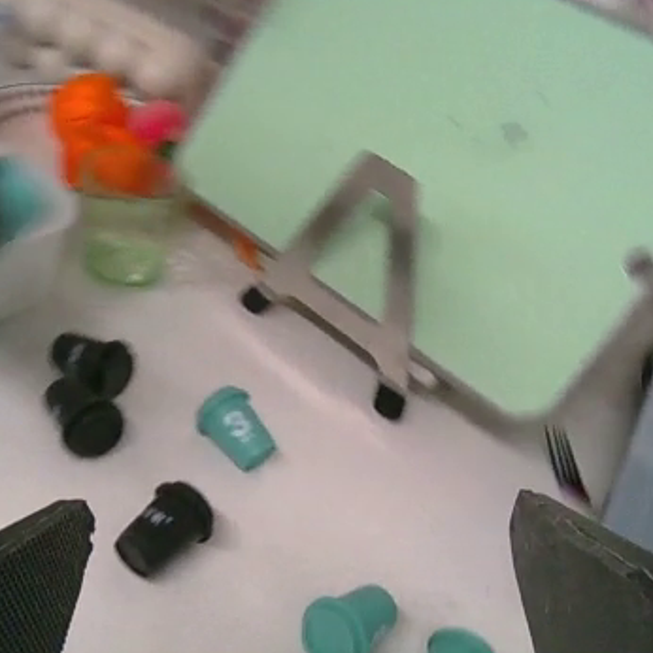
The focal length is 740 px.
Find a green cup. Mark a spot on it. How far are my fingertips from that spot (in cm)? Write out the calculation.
Where the fingertips would meet: at (271, 519), depth ≈ 14.9 cm
Green cup: at (342, 627), depth ≈ 33.4 cm
Ahead = object depth − fingertip depth = 33.4 − 14.9 = 18.5 cm
Right of the fingertips ≈ 2.5 cm
Down from the fingertips ≈ 7.1 cm
Total distance = √(ahead² + right² + down²) = √(18.5² + 2.5² + 7.1²) = 20.0 cm
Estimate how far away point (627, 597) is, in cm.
9.6
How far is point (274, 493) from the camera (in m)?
0.42
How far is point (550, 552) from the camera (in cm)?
12.7
